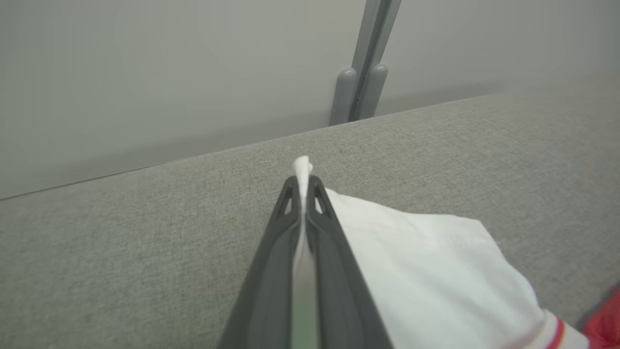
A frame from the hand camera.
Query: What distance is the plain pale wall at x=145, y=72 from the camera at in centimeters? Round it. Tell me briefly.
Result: Depth: 28cm.
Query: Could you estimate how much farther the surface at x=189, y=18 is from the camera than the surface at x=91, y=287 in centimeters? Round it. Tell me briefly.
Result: 15cm, approximately.
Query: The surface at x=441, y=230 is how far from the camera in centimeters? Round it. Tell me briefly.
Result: I'd estimate 13cm.
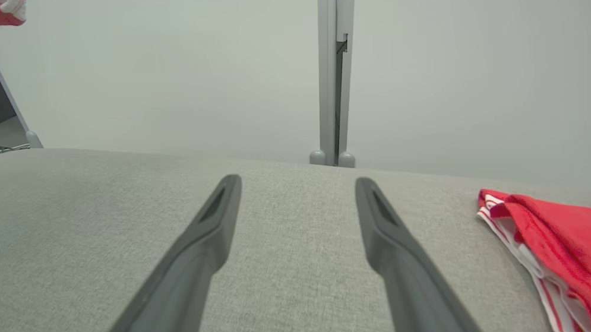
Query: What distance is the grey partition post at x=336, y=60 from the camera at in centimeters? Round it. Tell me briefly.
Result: Depth: 60cm.
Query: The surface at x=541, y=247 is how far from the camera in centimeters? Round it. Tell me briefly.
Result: I'd estimate 21cm.
